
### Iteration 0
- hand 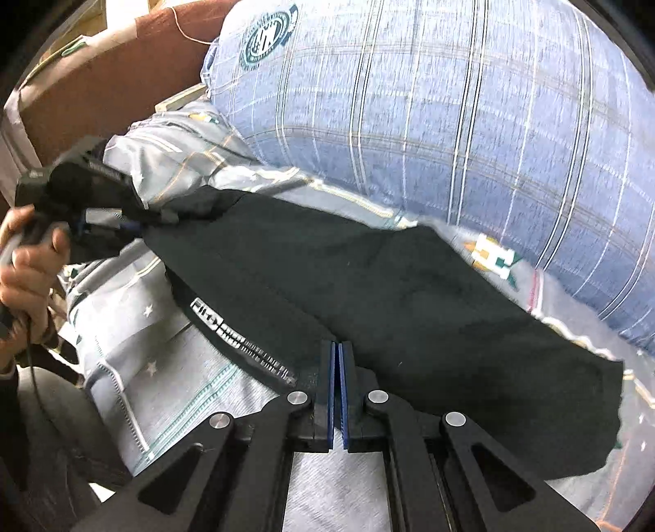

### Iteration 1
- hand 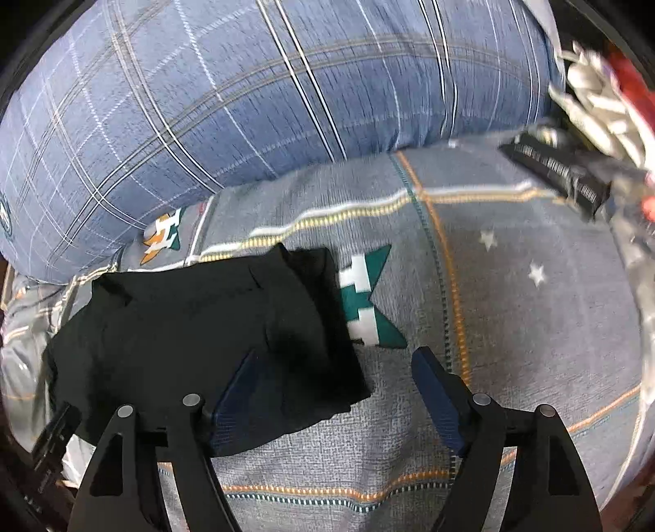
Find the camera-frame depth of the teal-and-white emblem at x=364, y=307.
16.2 cm

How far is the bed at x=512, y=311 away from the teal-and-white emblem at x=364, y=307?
10.2 cm

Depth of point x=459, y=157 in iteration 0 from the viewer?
26.7 cm

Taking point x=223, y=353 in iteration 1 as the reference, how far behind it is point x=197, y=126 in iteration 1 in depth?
2.9 cm

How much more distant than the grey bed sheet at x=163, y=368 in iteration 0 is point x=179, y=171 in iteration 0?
19.8 cm

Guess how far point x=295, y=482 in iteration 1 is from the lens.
12.7 cm

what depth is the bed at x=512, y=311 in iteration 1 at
13.7 cm

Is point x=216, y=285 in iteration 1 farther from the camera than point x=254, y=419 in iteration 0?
yes

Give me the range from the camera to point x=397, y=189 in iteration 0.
35.1 cm

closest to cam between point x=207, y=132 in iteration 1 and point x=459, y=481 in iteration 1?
point x=459, y=481 in iteration 1

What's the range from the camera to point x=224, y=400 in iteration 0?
17.2 cm

